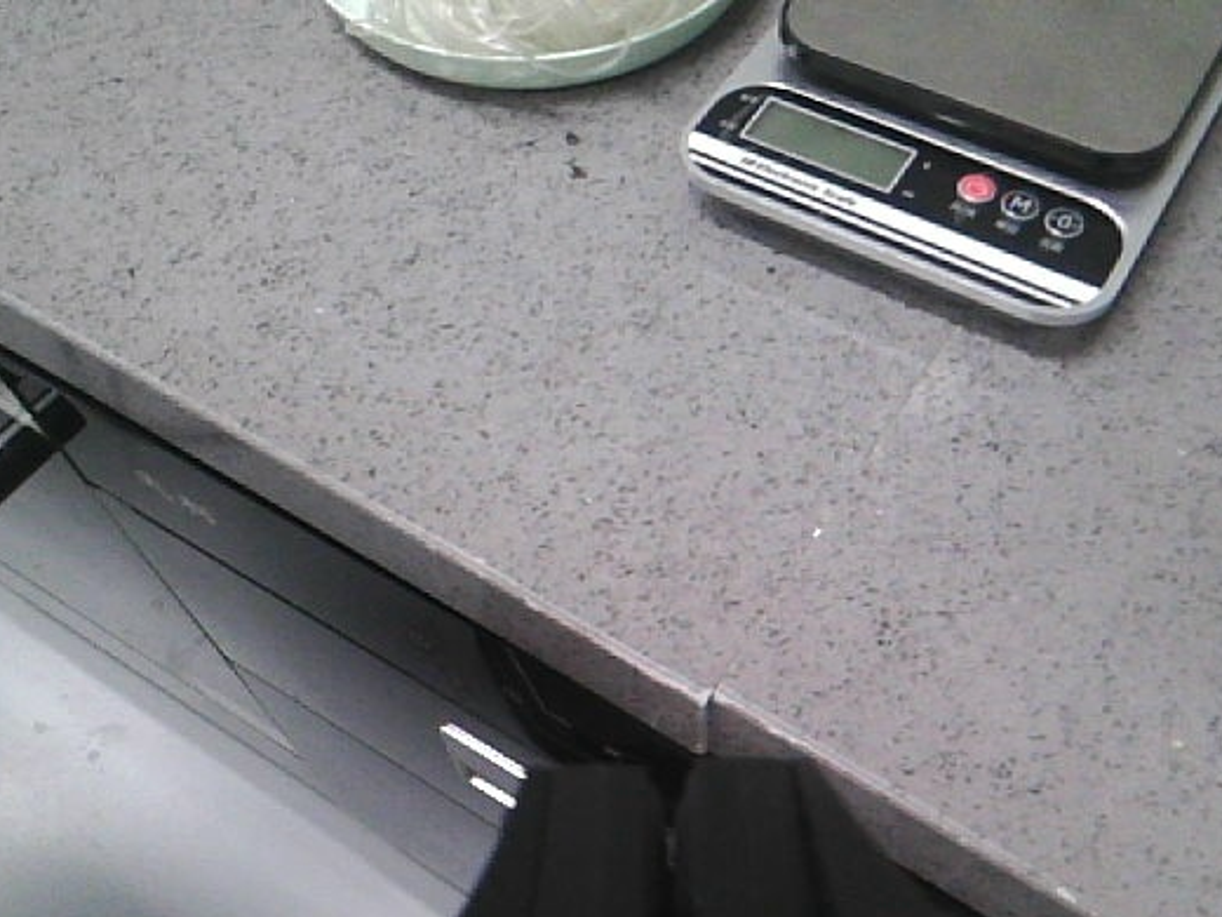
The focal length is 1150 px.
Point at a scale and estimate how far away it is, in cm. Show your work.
Pixel: (981, 142)
Endpoints: (685, 164), (1190, 164)
Span in the image = 1190 − 685 = 505 px
True span ≈ 16.0 cm
Distance from the camera = focal length × true span / span in the image = 1150 × 16.0 / 505 = 36.4 cm
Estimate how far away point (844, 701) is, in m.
0.302
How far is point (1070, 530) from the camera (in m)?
0.327
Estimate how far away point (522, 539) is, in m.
0.329
